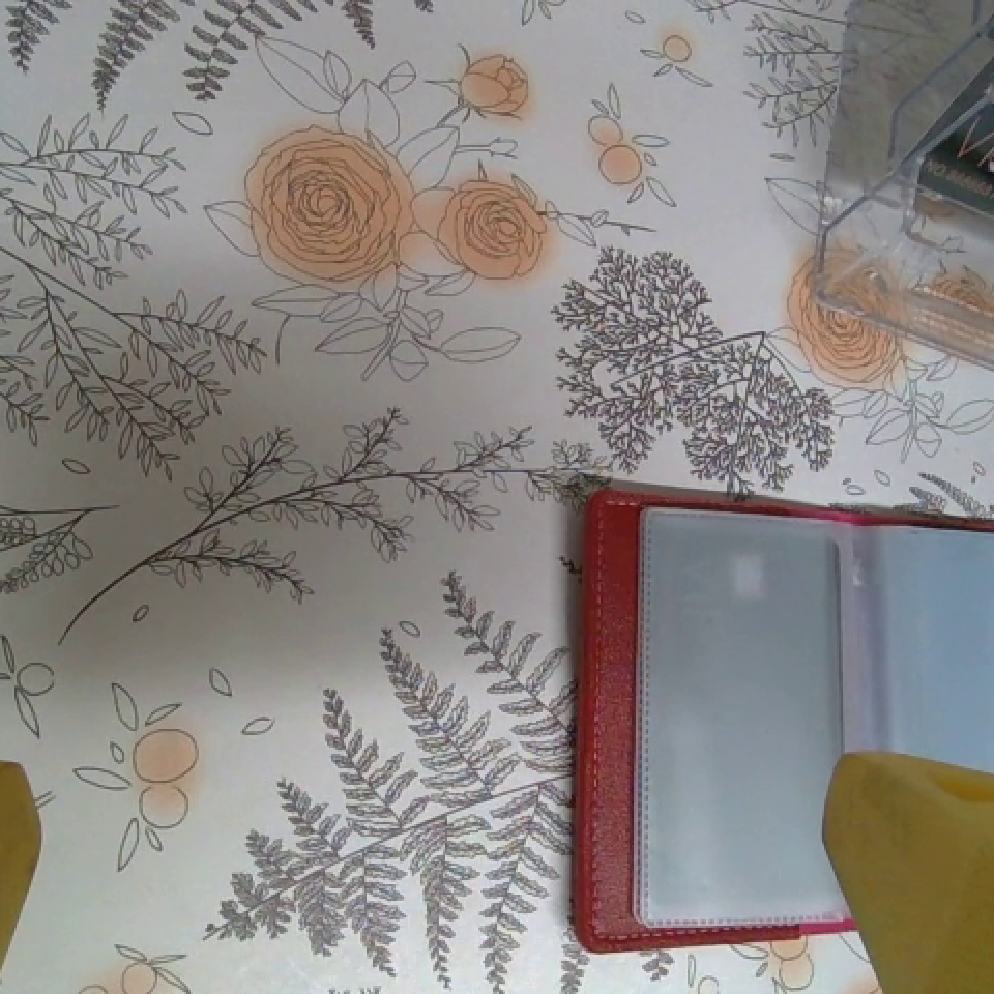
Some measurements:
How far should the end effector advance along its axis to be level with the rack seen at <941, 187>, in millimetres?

Roughly 150 millimetres ahead of the tips.

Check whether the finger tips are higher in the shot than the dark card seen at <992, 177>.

No.

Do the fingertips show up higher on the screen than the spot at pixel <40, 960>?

Yes.

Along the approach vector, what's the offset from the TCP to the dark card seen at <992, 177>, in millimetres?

149 millimetres along the approach axis.

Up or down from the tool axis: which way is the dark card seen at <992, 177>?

Move the gripper up.

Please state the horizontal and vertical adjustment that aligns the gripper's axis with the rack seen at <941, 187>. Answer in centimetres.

It's 13.2 centimetres to the right and 5.4 centimetres up in the gripper's frame.

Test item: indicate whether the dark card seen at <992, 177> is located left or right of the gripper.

Looks like right.

